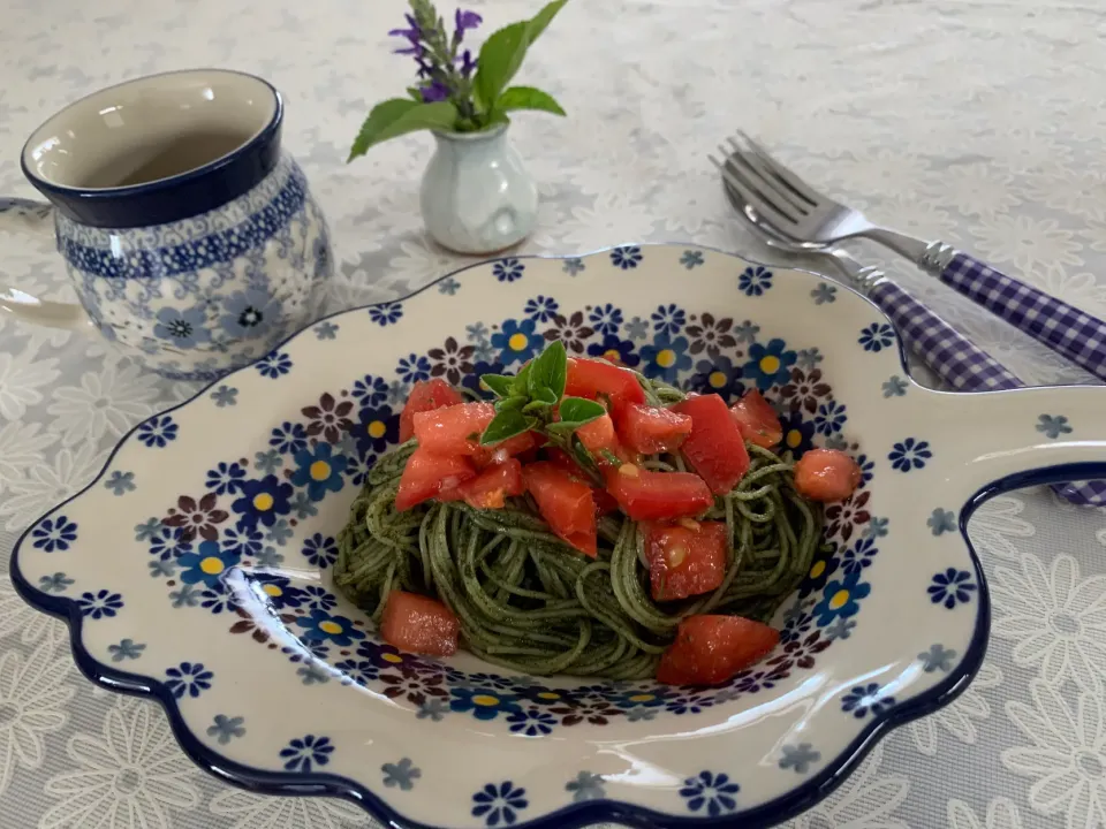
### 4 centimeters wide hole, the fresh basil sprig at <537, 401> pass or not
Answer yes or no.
Yes

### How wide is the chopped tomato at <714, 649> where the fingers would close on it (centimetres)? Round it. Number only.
2

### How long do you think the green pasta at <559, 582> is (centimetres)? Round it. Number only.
14

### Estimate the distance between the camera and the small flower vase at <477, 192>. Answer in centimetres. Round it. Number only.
44

